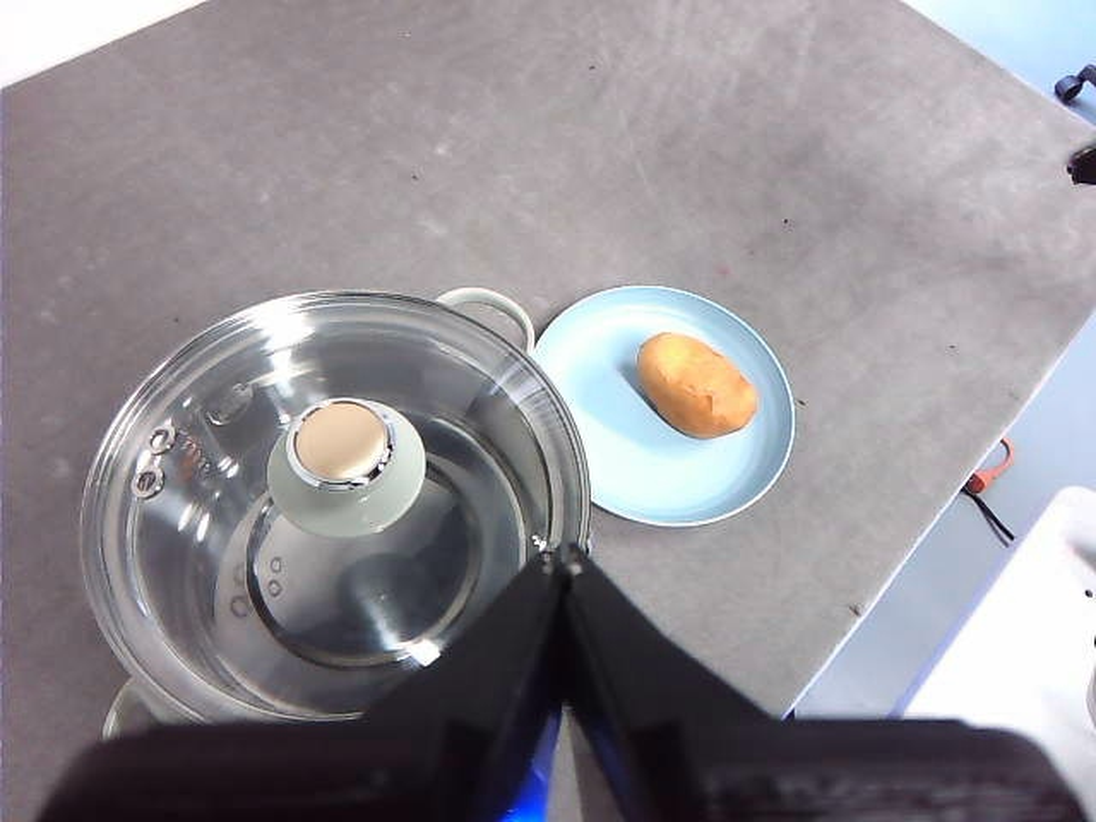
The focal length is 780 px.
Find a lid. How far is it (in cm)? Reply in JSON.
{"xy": [334, 497], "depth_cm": 34.4}
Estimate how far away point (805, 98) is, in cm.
77.8
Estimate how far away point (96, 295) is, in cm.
58.5
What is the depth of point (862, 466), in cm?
59.0
